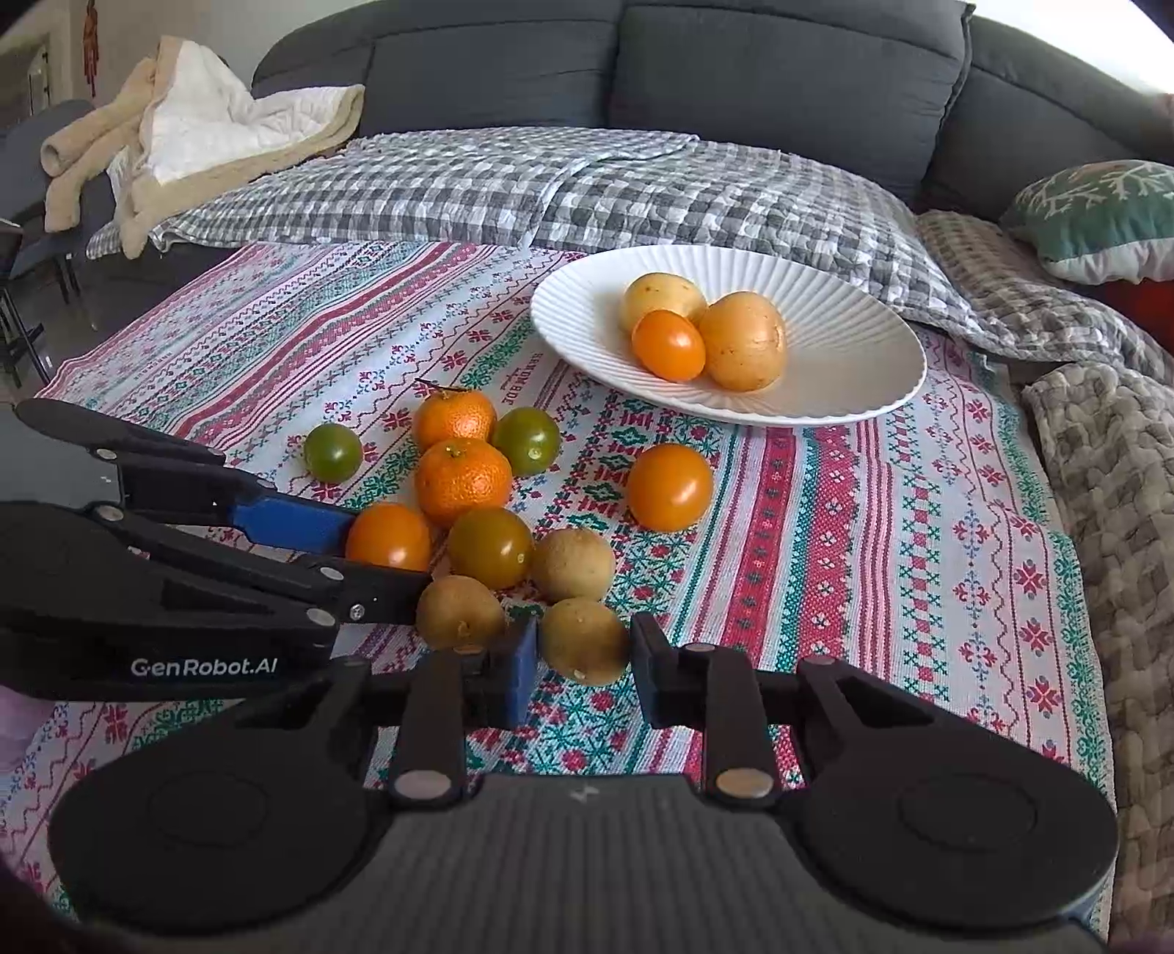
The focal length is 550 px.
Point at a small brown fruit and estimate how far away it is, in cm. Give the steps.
Pixel: (584, 641)
Opposite edges: (584, 597), (584, 685)
Apparent span = 685 - 597 = 88 px
True span: about 2.4 cm
Distance from the camera = focal length * true span / apparent span = 550 * 2.4 / 88 = 15.0 cm
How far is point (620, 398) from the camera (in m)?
0.26
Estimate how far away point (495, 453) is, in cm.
20.6
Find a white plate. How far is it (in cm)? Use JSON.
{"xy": [859, 353], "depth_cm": 26.6}
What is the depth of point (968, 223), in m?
0.55
